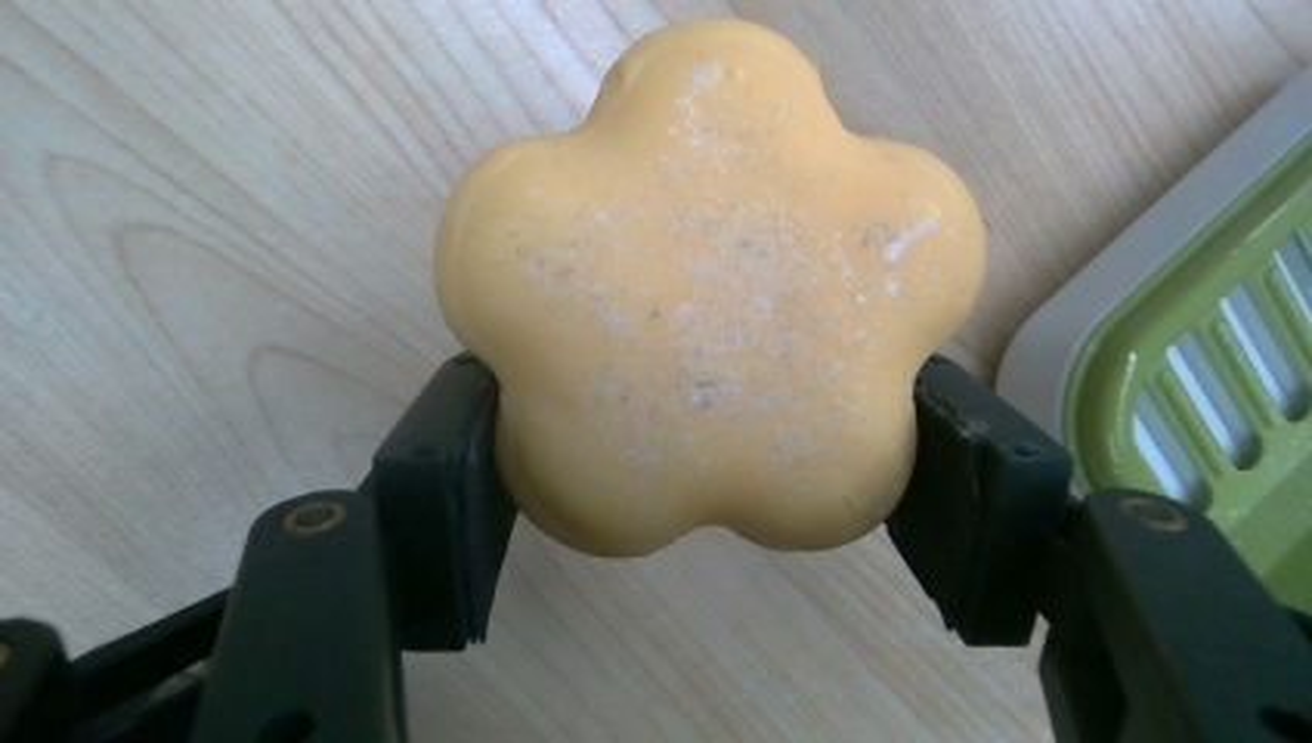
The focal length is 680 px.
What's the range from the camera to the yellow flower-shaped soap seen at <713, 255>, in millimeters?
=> ~72 millimeters
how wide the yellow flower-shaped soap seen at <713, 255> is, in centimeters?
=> ~6.0 centimeters
